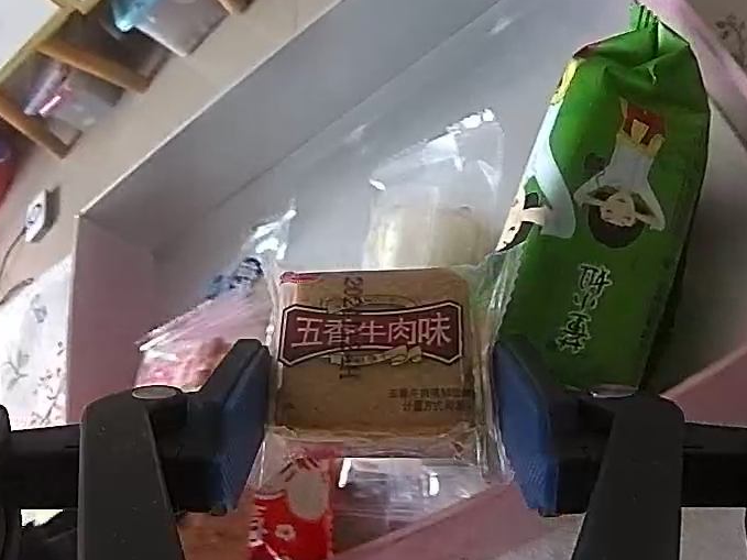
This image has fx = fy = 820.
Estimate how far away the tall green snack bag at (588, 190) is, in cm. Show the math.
True size ≈ 4.0 cm
Edges: (527, 169), (689, 225)
Size in pixels = √((689 − 527)² + (225 − 169)²) = 171 px
Distance = focal length × true size / size in pixels = 820 × 4.0 / 171 = 19.2 cm
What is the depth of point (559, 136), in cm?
18.4
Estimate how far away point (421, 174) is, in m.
0.27
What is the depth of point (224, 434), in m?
0.10
